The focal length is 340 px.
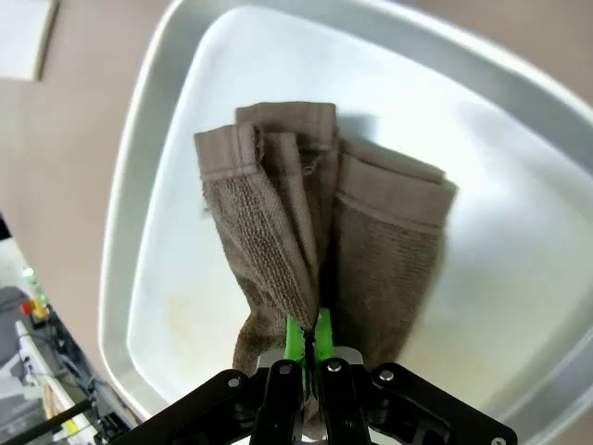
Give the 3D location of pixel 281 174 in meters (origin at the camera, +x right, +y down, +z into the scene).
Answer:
(-0.006, -0.020, 0.121)

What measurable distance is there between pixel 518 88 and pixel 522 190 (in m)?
0.04

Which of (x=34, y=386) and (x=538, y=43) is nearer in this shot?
(x=538, y=43)

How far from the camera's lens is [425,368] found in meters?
0.16

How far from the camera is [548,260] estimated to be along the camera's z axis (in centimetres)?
11.7

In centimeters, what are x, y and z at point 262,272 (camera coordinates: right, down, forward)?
(-1.3, 1.5, 12.6)

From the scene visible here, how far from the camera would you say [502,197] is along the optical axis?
124 mm

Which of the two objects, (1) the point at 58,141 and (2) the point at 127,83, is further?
(1) the point at 58,141

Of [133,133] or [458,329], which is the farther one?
[133,133]

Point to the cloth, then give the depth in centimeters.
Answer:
(381, 241), 13.5 centimeters

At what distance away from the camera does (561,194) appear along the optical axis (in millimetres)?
109

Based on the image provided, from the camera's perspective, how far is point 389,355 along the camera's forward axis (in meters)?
0.15

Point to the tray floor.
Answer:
(185, 138)

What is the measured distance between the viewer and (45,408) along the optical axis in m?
0.81

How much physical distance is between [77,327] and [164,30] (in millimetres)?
404

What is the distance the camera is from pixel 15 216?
1.498ft

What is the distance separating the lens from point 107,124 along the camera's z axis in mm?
245

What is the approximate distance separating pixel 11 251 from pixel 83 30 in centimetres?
64.4

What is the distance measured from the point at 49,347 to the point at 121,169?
38.51 inches
